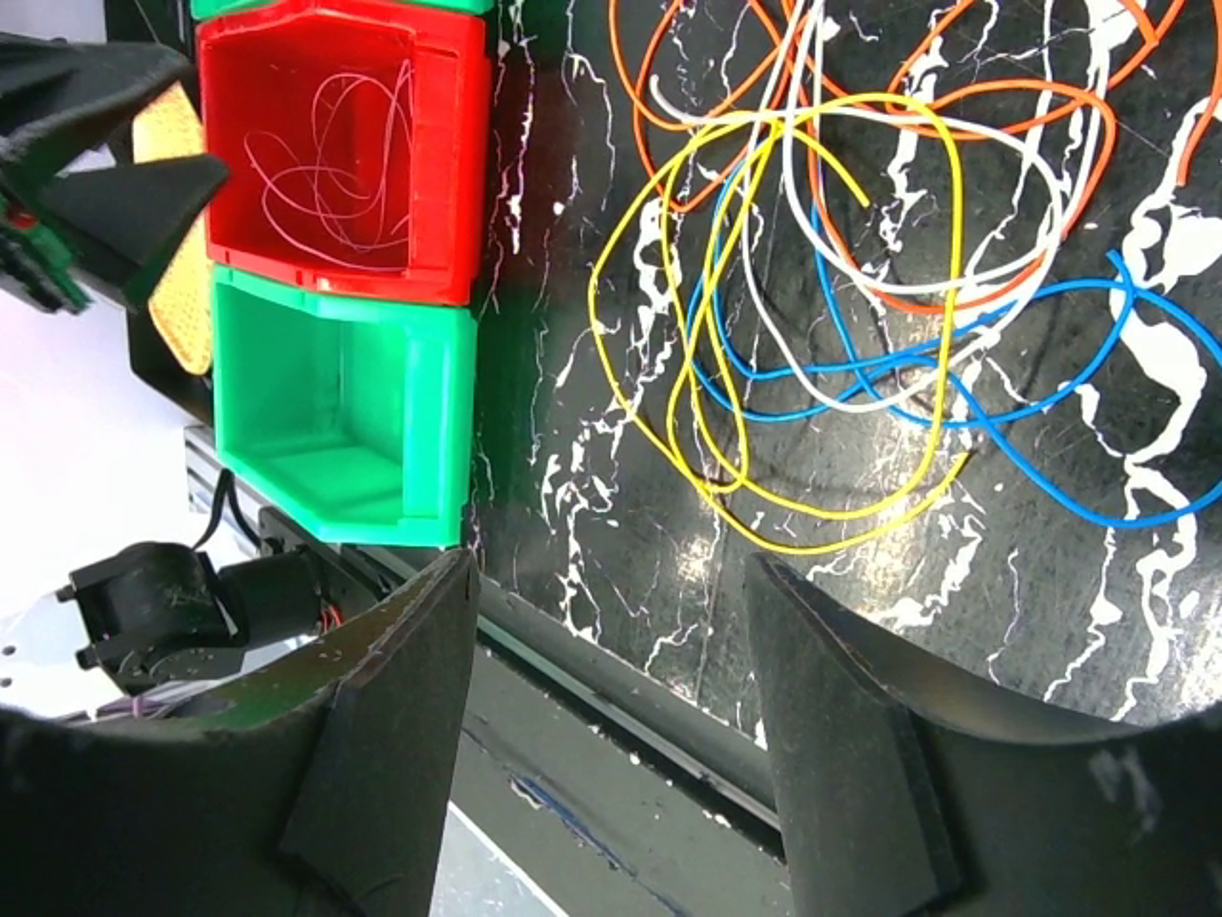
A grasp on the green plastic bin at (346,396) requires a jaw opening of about 0.119 meters.
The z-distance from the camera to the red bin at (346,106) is 0.432 meters.
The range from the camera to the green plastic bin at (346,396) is 0.491 meters.
